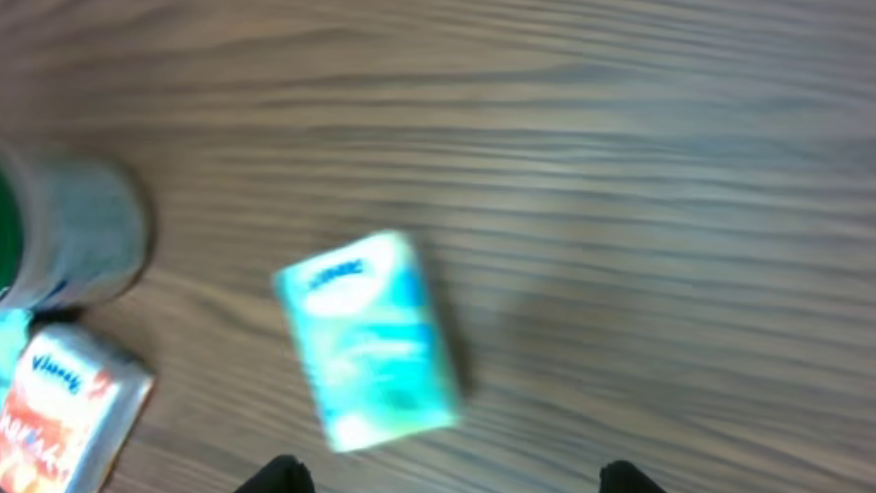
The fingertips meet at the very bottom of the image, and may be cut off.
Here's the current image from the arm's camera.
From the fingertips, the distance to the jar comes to 19.3 centimeters.
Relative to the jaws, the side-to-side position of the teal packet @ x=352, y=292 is 4.1 centimeters left.
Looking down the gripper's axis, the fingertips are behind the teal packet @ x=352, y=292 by 10.7 centimeters.
